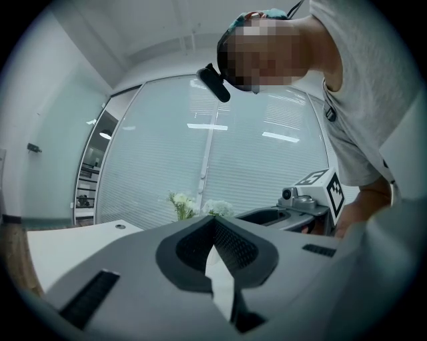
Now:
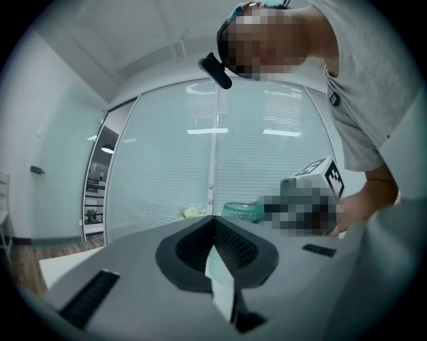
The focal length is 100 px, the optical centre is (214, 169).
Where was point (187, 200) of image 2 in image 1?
[178, 190]
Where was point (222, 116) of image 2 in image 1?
[222, 113]
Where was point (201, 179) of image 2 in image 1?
[195, 172]
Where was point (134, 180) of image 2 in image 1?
[129, 168]
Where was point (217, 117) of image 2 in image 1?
[217, 114]
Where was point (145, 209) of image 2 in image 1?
[137, 197]
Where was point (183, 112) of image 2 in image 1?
[184, 105]
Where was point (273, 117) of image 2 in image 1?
[272, 120]
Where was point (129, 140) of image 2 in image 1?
[128, 127]
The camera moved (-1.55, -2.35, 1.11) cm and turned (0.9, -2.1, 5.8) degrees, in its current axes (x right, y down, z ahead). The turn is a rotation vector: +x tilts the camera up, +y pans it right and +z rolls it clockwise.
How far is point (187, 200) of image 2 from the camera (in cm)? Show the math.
Same point in image 1: (178, 190)
Lens distortion: small
Without the rotation = (178, 190) rotated by (-0.9, 2.1, -5.8) degrees = (184, 195)
Disparity in y = 195 - 200 = -5 px, too small to triangulate
Depth ≈ 64.9 cm
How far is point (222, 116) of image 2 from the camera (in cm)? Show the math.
Same point in image 1: (222, 113)
Lens distortion: small
Without the rotation = (222, 113) rotated by (-0.9, 2.1, -5.8) degrees = (220, 114)
Disparity in x = 220 - 222 = -2 px, too small to triangulate
Depth ≈ 79.4 cm
